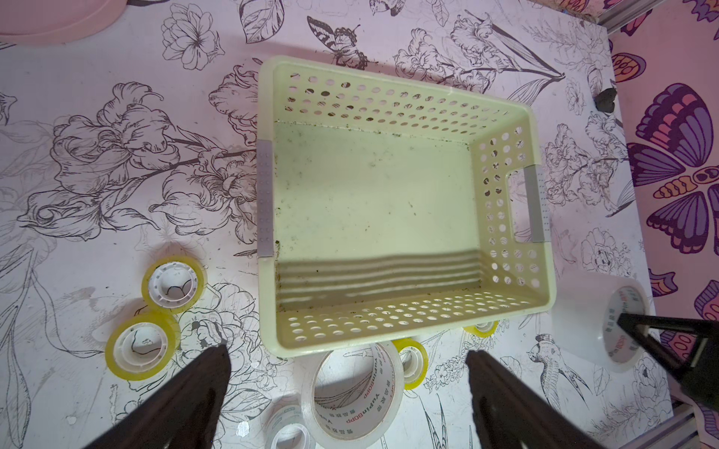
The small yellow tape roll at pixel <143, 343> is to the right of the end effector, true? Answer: No.
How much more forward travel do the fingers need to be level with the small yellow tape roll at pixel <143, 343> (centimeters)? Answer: 8.6
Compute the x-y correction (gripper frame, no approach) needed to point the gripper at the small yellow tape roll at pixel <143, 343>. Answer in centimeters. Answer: 17.4 left, then 9.8 down
